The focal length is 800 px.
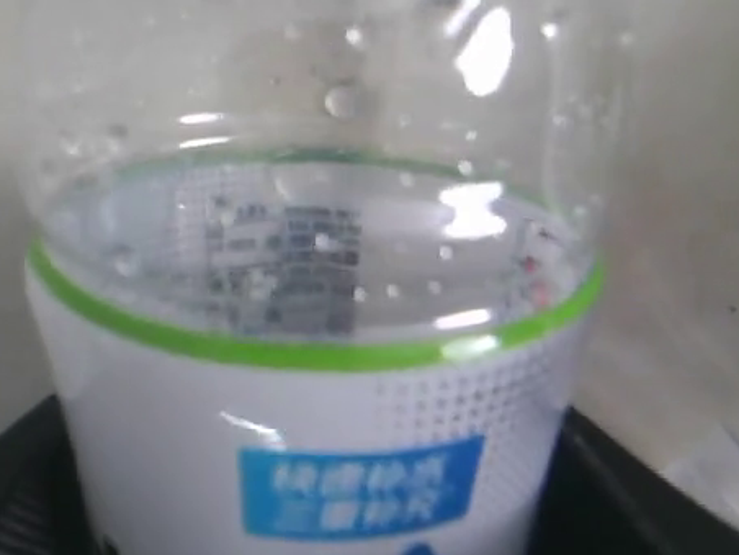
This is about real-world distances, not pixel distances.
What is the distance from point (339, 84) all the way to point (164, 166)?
0.033 metres

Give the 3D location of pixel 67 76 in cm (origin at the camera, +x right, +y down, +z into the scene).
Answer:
(-5.0, -3.3, 12.9)

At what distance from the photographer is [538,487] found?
0.097 metres

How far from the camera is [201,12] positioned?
4.96 inches

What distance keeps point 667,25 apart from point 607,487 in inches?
3.00

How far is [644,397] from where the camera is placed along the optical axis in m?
0.157

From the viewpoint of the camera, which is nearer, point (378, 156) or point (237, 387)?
point (237, 387)

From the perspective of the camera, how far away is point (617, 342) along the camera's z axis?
0.152m

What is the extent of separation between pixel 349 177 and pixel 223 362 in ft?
0.235

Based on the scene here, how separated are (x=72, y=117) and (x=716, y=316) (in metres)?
0.118

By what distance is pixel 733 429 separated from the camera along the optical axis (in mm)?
161

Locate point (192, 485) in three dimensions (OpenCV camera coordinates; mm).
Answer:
(-17, 20, 78)

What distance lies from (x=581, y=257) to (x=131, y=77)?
83 mm

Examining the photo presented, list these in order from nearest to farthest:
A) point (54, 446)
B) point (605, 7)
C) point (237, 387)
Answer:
point (237, 387) → point (54, 446) → point (605, 7)

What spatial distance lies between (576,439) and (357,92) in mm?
64

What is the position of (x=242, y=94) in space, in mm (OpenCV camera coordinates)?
(-21, -31, 132)

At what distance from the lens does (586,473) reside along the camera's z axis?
97 mm

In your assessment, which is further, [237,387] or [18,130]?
[18,130]

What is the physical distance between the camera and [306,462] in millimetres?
74

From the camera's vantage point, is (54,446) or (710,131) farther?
(710,131)

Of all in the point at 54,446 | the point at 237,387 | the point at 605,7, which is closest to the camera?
the point at 237,387

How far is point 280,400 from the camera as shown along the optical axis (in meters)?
0.071

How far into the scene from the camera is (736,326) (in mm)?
152
